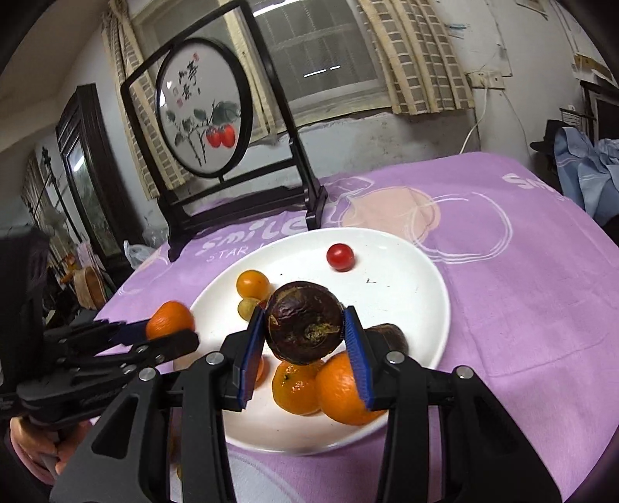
Q: If the robot grabbed at the view's centre and missed the screen, which way should the next attempt move, right or left?
A: left
Q: If this shot were printed on clear film and looked at from the front, would the dark wrinkled passion fruit at (304, 323) appear on the right or left of the screen?
A: right
Q: To keep a napkin apart from the cloth at (503, 290), which side of the photo, left or right, should it be placed on?
A: left
Q: Would the dark wrinkled passion fruit at (304, 323) need a longer hook than the yellow-orange tomato at (252, 285) to pull it in to the camera?
A: no
